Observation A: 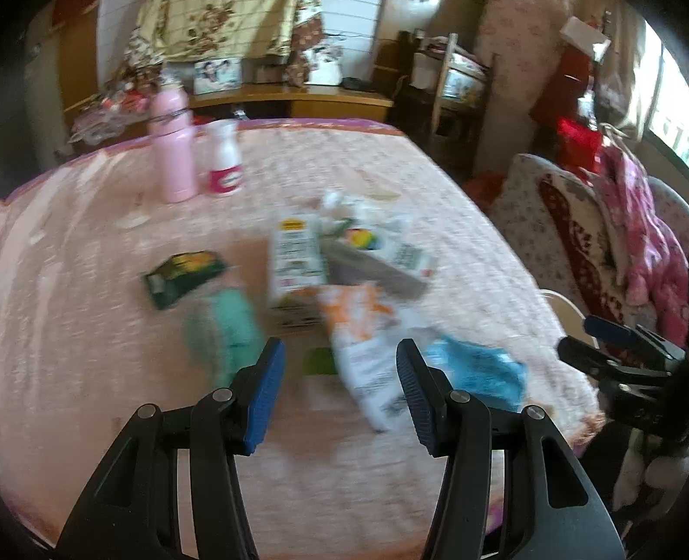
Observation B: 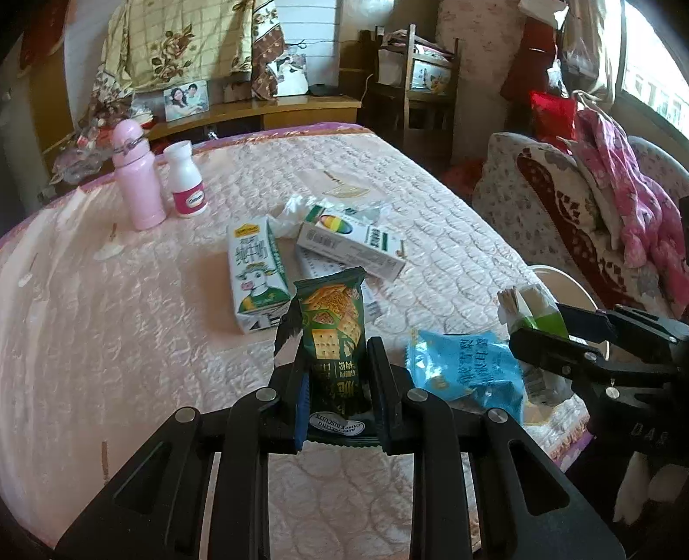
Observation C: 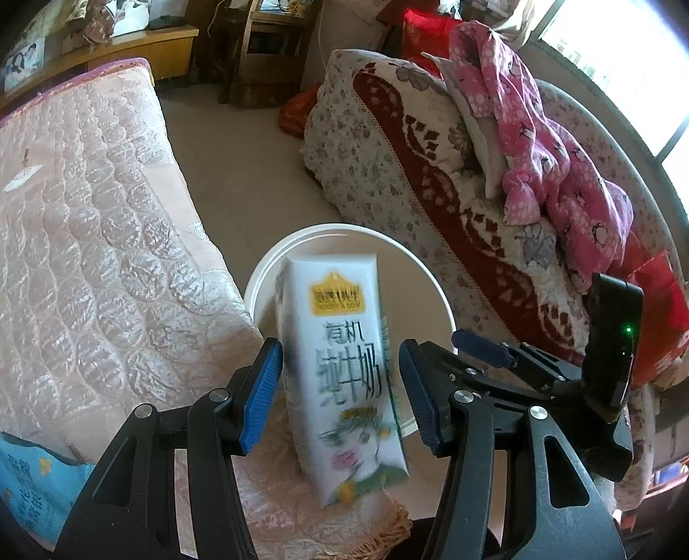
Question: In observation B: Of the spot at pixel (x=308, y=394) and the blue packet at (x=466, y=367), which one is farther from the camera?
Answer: The blue packet at (x=466, y=367) is deeper.

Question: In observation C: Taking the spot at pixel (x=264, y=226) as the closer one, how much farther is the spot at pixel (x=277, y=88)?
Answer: The gap is 28.5 cm.

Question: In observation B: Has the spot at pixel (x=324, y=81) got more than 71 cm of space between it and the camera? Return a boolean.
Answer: true

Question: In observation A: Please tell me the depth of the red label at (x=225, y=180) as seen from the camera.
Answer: About 32.5 cm.

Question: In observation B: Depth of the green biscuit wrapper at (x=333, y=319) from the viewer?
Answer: 10.4 cm or so.

